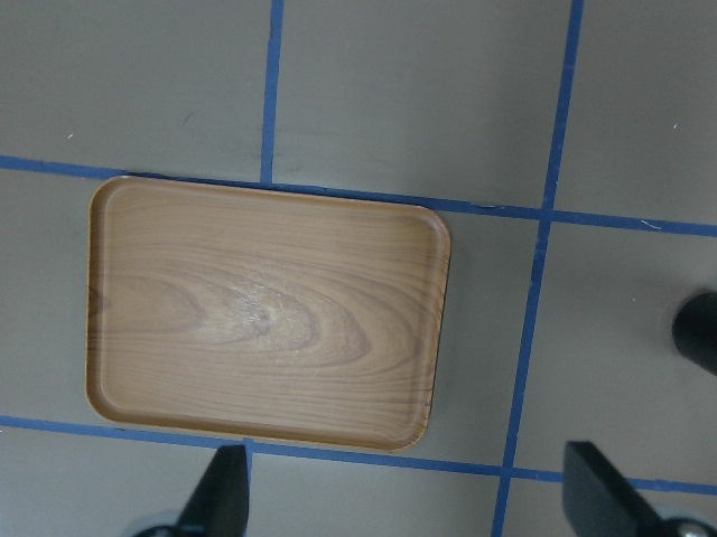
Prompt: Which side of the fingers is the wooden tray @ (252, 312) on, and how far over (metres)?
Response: In the left-right direction, the wooden tray @ (252, 312) is displaced from the claw by 0.113 m left.

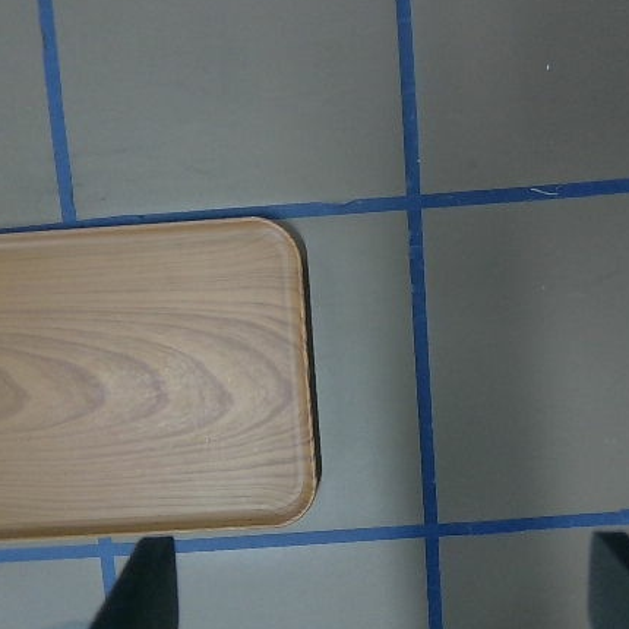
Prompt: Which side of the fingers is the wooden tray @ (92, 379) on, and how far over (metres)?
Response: In the left-right direction, the wooden tray @ (92, 379) is displaced from the claw by 0.184 m left.

